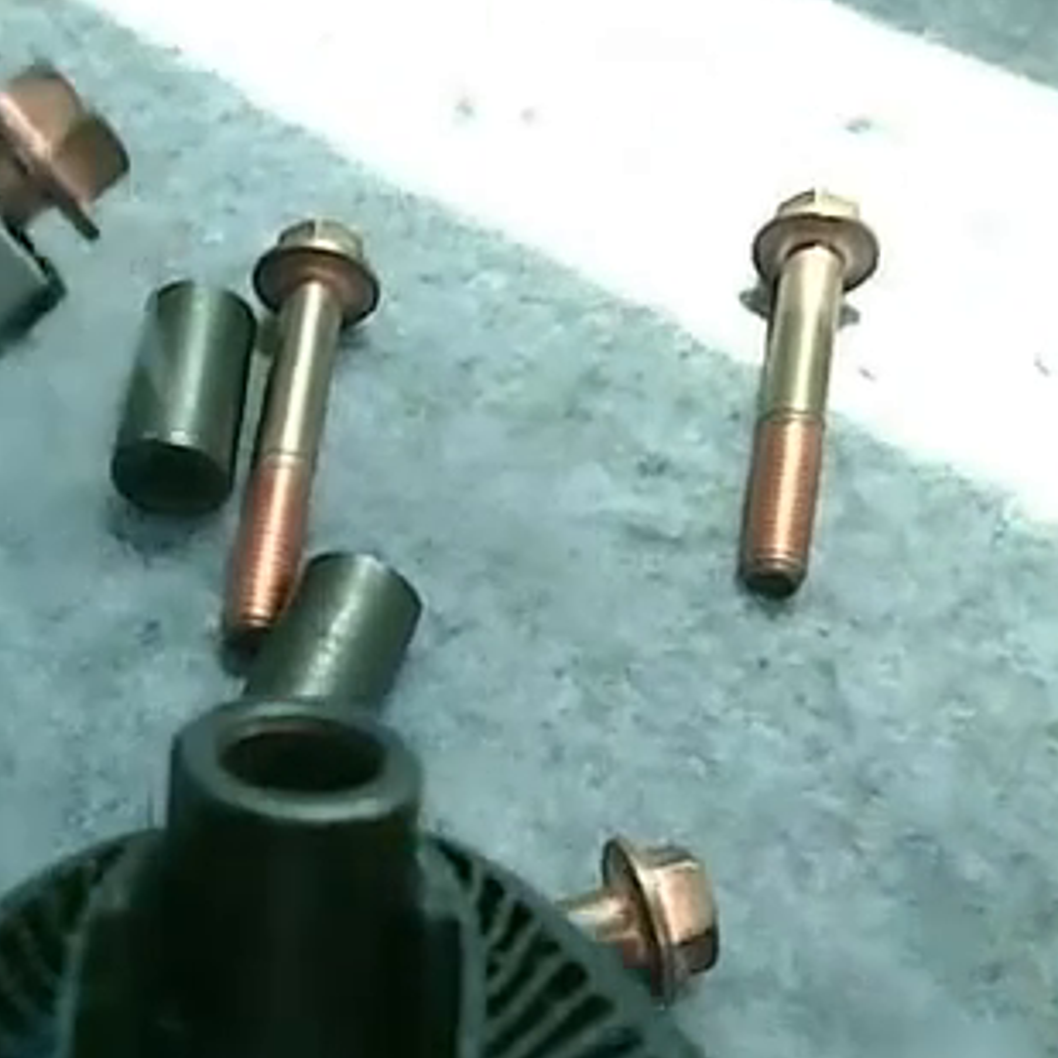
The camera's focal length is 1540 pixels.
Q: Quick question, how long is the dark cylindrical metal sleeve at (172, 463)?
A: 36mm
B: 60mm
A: A
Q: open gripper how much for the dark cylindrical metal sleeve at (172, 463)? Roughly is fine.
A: 17mm.
